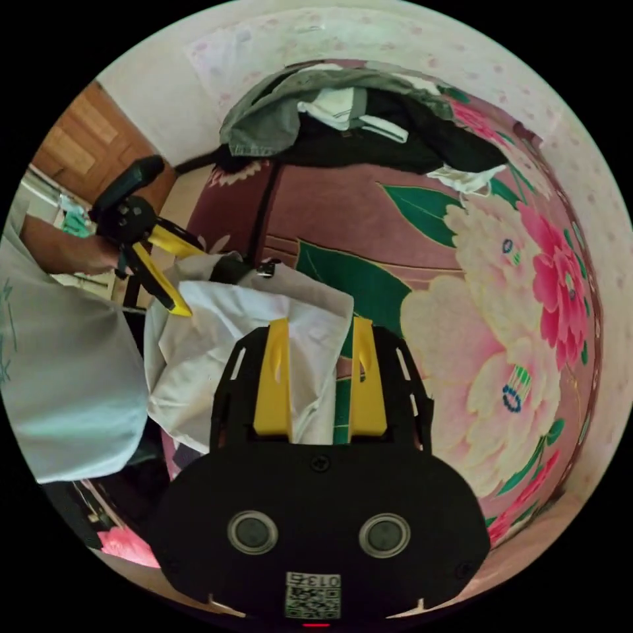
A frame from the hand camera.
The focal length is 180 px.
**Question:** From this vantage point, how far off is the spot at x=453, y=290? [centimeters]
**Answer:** 30.8cm.

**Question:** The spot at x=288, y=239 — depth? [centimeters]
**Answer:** I'd say 33.3cm.

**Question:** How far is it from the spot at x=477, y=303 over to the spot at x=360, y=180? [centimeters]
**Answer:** Roughly 37.7cm in a straight line.

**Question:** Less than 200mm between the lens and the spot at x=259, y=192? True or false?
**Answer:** false

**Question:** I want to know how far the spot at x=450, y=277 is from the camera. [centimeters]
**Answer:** Around 31.1cm.

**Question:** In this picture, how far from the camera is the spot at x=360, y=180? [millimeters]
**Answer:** The spot at x=360, y=180 sits about 345mm away.

